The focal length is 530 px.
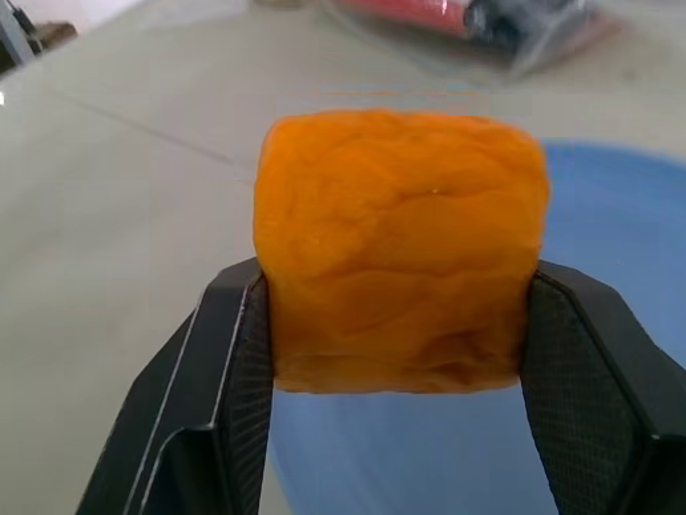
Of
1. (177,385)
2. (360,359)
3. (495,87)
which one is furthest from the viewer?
(495,87)

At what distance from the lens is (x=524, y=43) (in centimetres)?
31.7

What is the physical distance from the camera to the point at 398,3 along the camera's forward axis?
35.6 centimetres

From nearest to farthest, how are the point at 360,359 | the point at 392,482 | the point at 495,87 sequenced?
the point at 360,359
the point at 392,482
the point at 495,87

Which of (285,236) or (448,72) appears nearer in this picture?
(285,236)

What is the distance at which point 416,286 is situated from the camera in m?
0.082

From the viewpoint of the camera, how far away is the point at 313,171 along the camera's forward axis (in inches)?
3.25

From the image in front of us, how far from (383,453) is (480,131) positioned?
117 millimetres

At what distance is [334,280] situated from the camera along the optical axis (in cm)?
8.0

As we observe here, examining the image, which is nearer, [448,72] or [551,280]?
[551,280]

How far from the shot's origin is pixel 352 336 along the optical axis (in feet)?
0.276

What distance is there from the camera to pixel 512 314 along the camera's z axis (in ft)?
0.281

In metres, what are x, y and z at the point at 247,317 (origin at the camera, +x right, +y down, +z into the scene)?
(-0.013, 0.008, 0.072)

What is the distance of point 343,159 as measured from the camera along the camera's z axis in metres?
0.083

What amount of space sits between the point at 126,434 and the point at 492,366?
0.057 metres

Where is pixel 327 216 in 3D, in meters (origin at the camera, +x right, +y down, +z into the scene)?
(-0.002, -0.006, 0.080)

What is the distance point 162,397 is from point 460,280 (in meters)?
0.046

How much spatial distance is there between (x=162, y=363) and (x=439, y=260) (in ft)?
0.140

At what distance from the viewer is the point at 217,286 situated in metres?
0.078

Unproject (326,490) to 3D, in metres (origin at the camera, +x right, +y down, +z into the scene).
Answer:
(-0.005, 0.072, 0.163)

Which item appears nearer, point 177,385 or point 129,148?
point 177,385
